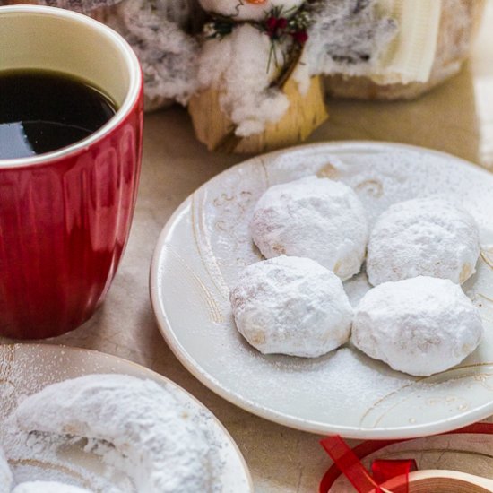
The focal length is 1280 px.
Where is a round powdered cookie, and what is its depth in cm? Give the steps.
Pixel: (417, 324)
Opposite edges: (353, 323), (481, 327)
Span in the image = sqrt((481 - 353)^2 + (327 - 323)^2) = 128 px
Real span ≈ 4.6 cm
Depth = focal length * real span / span in the image = 1280 * 4.6 / 128 = 46.0 cm
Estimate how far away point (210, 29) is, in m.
0.532
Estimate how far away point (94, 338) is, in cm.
50.1
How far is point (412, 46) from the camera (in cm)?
55.9
